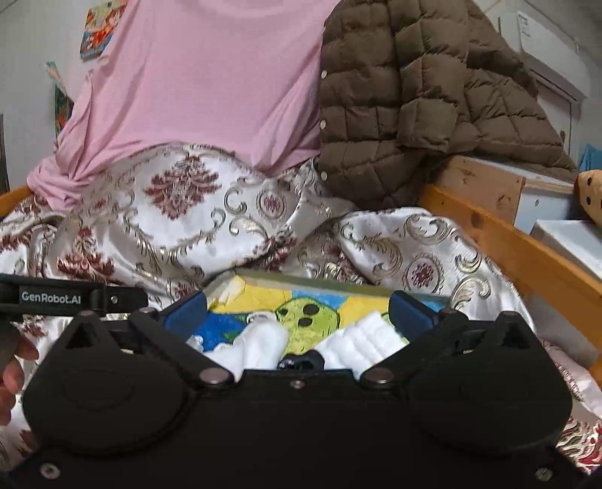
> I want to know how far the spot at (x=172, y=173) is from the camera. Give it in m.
about 0.584 m
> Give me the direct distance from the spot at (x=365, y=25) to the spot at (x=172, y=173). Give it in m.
about 0.568 m
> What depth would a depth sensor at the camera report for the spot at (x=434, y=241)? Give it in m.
about 0.396 m
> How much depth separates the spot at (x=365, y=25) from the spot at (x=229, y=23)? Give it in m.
about 0.231 m
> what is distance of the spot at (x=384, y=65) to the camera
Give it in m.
about 0.525 m
